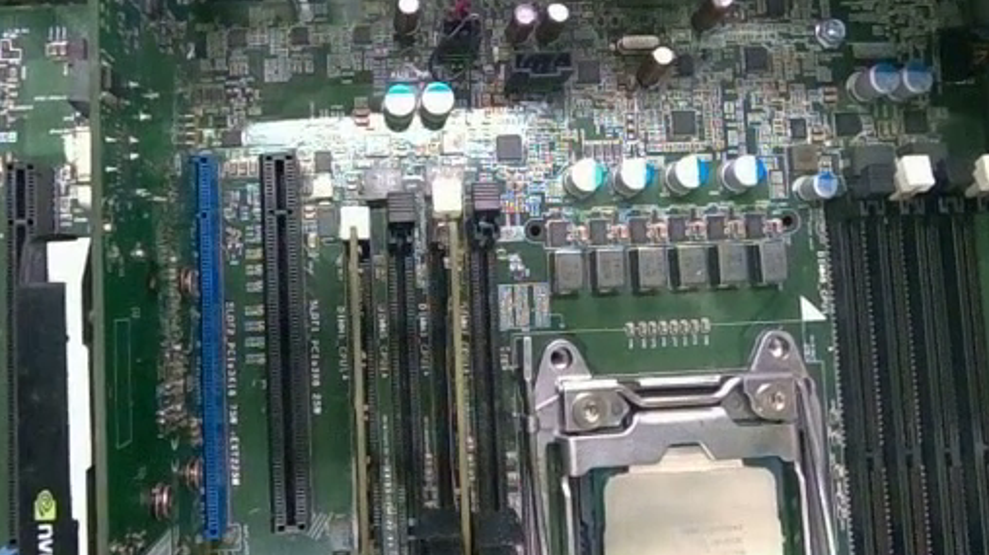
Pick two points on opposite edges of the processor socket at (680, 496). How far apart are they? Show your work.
Real span ~ 7.6 cm
Edges: (527, 502), (830, 492)
Span in pixels = sqrt((830 - 527)**2 + (502 - 492)**2) = 303 px
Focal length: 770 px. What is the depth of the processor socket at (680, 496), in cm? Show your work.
Depth = focal length * real span / span in pixels = 770 * 7.6 / 303 = 19.3 cm
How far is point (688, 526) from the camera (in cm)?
18.5
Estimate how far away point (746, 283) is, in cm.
19.7
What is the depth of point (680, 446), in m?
0.187
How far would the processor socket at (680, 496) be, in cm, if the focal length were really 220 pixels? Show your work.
Depth = focal length * real span / span in pixels = 220 * 7.6 / 303 = 5.5 cm
